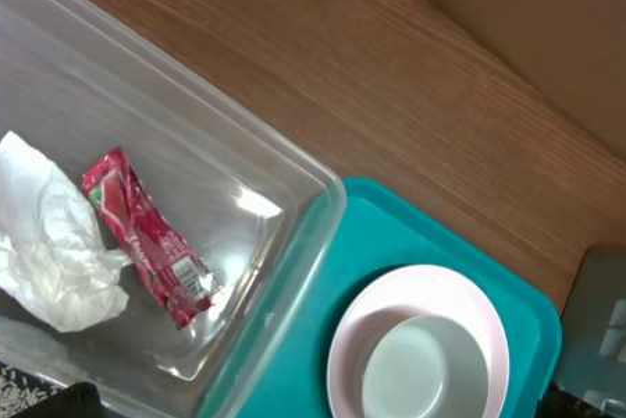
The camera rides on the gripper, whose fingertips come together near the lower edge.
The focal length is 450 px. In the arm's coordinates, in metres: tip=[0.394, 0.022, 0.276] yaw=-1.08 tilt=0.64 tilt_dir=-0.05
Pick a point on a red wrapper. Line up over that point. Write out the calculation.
Red wrapper: pixel (175, 276)
Where the gripper would land: (193, 318)
Offset right in the image ≈ -0.015 m
Offset up in the image ≈ 0.031 m
Image right, in the arm's axes = (cos(yaw), sin(yaw)) = (cos(-1.08), sin(-1.08)) = (0.471, -0.882)
Image up, in the arm's axes = (-sin(yaw), cos(yaw)) = (0.882, 0.471)
Move = offset right * image right + offset up * image up = -0.015 * (0.471, -0.882) + 0.031 * (0.882, 0.471) = (0.020, 0.028) m
Target = tip + move = (0.394, 0.022) + (0.020, 0.028) = (0.414, 0.050) m
Length of the move = sqrt(0.020^2 + 0.028^2) = 0.034 m
Lined up before moving (within 0.02 m)? 0.034 >= 0.02, so no
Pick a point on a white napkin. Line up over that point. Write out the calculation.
White napkin: pixel (21, 238)
Where the gripper would land: (193, 318)
Offset right in the image ≈ -0.111 m
Offset up in the image ≈ 0.054 m
Image right, in the arm's axes = (cos(yaw), sin(yaw)) = (cos(-1.08), sin(-1.08)) = (0.471, -0.882)
Image up, in the arm's axes = (-sin(yaw), cos(yaw)) = (0.882, 0.471)
Move = offset right * image right + offset up * image up = -0.111 * (0.471, -0.882) + 0.054 * (0.882, 0.471) = (-0.005, 0.123) m
Target = tip + move = (0.394, 0.022) + (-0.005, 0.123) = (0.389, 0.145) m
Length of the move = sqrt((-0.005)^2 + 0.123^2) = 0.123 m
Lined up before moving (within 0.02 m)? 0.123 >= 0.02, so no
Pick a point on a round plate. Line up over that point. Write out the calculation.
Round plate: pixel (420, 290)
Where the gripper would land: (193, 318)
Offset right in the image ≈ 0.201 m
Offset up in the image ≈ 0.022 m
Image right, in the arm's axes = (cos(yaw), sin(yaw)) = (cos(-1.08), sin(-1.08)) = (0.471, -0.882)
Image up, in the arm's axes = (-sin(yaw), cos(yaw)) = (0.882, 0.471)
Move = offset right * image right + offset up * image up = 0.201 * (0.471, -0.882) + 0.022 * (0.882, 0.471) = (0.114, -0.167) m
Target = tip + move = (0.394, 0.022) + (0.114, -0.167) = (0.508, -0.145) m
Length of the move = sqrt(0.114^2 + (-0.167)^2) = 0.202 m
Lined up before moving (within 0.02 m)? 0.202 >= 0.02, so no
